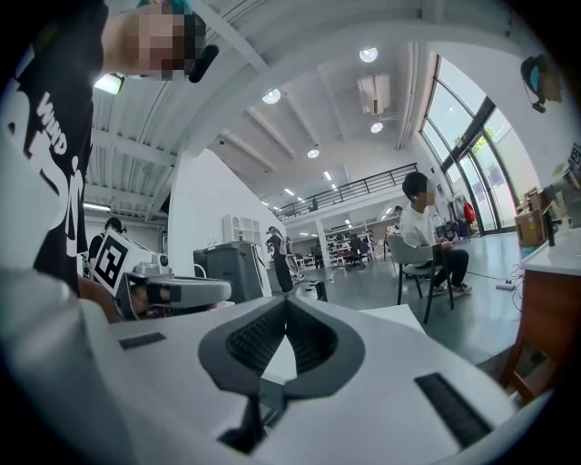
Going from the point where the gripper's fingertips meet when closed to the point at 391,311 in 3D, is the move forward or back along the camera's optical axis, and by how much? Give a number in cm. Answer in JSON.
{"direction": "forward", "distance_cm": 31.9}

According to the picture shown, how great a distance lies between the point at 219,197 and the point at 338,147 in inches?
234.99

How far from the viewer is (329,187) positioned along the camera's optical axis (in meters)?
6.547

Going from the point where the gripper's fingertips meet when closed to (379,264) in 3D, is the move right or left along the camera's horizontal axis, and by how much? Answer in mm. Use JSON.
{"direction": "right", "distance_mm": 2759}

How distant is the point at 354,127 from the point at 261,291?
22.609 ft

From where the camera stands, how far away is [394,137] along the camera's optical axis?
472.1cm

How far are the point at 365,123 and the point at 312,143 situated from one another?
8.385ft

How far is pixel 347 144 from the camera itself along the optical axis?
5728 millimetres

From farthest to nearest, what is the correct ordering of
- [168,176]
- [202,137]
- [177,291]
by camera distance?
[168,176]
[202,137]
[177,291]

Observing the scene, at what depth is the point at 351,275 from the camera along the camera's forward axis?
3.365 meters

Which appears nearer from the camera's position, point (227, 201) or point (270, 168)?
point (227, 201)

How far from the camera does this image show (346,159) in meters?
5.857

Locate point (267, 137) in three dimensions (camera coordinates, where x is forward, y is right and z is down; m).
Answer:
(5.428, -1.012, -4.153)

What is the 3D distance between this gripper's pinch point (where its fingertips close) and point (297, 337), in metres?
0.036

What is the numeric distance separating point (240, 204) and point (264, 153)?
4.263m

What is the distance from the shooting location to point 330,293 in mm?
2361

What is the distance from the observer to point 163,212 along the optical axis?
2982mm

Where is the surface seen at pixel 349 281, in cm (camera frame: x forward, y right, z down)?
(291.5, 138.6, 117.8)

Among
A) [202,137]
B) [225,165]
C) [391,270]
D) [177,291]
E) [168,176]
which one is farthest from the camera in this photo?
[225,165]

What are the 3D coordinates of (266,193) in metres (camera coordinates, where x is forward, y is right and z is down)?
(7.484, -1.318, -2.037)

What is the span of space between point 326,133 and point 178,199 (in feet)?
21.229

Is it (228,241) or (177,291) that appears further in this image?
(228,241)

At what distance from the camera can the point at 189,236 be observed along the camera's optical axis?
1360 millimetres

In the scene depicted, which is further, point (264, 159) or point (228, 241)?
point (264, 159)

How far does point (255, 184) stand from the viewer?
762.0 cm

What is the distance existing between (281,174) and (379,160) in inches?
193.60

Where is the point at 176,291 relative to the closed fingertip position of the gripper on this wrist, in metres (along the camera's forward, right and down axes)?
(0.003, -0.109, 0.010)
